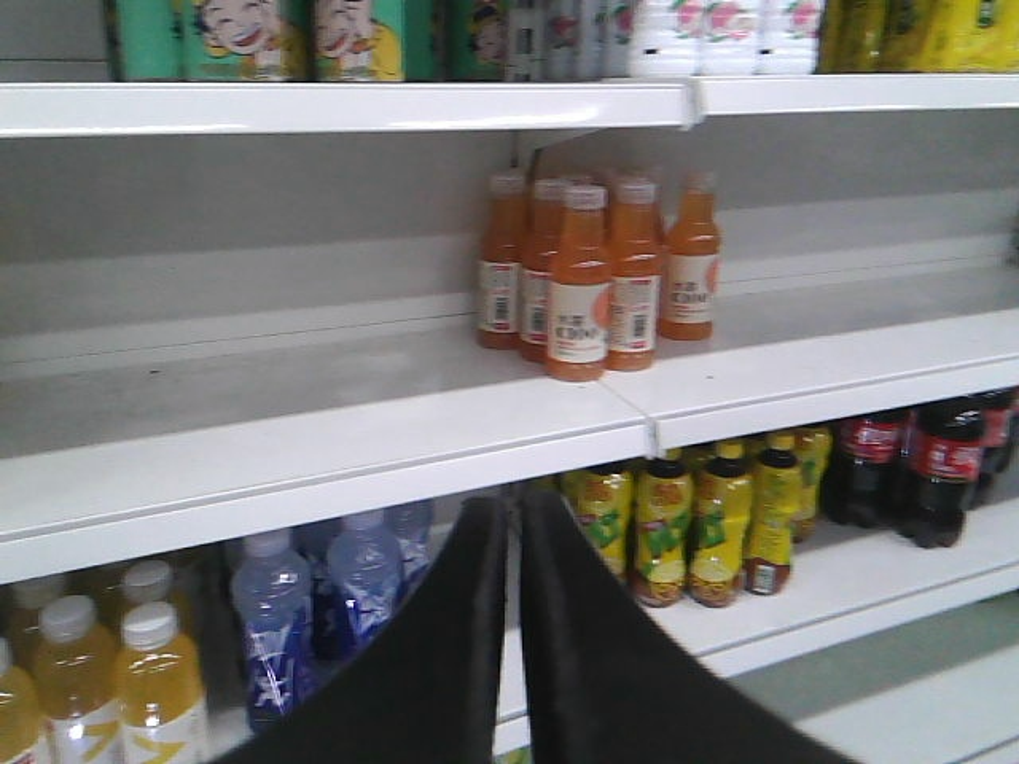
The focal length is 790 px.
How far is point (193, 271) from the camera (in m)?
0.838
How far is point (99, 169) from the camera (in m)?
0.764
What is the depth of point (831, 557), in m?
1.043
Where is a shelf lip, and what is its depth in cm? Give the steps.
Pixel: (75, 110)
Edges: (346, 85), (347, 131)
Size in the image = sqrt((347 - 346)**2 + (131 - 85)**2) = 46 px
Actual size ~ 3.0 cm
Depth = focal length * actual size / size in the image = 790 * 3.0 / 46 = 51.5 cm
